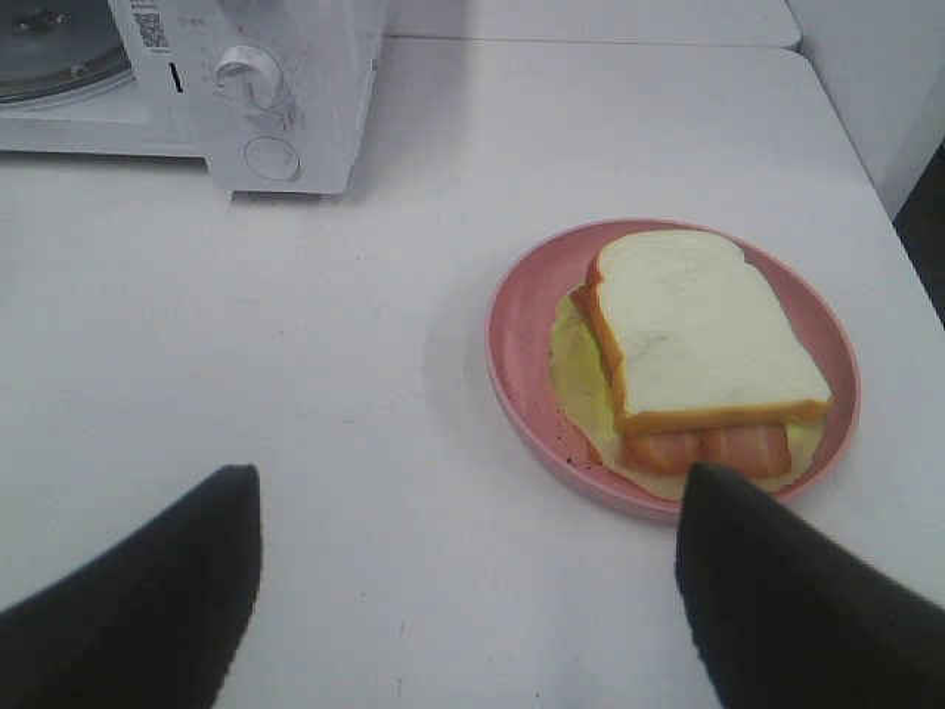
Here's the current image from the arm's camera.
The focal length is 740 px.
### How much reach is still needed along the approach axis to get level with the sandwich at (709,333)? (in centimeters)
26.0cm.

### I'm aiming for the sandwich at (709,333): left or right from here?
Right.

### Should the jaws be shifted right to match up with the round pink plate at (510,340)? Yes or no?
Yes.

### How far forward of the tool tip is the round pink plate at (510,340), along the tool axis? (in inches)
11.9in.

